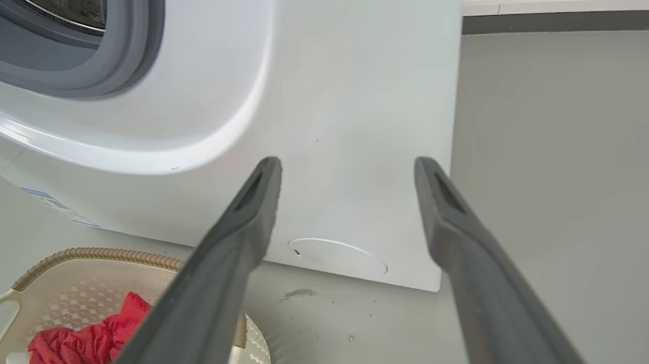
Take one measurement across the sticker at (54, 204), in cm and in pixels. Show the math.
Real size ≈ 10.9 cm
Edge pixels: (29, 189), (89, 225)
Size in the image = √((89 - 29)² + (225 - 189)²) = 70 px
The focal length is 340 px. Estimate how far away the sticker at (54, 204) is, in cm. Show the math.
Depth = focal length × real size / size in the image = 340 × 10.9 / 70 = 52.9 cm
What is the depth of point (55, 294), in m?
0.395
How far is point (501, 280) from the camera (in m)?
0.068
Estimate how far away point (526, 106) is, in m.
0.604
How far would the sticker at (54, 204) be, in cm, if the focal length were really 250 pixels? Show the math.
Depth = focal length × real size / size in the image = 250 × 10.9 / 70 = 38.9 cm
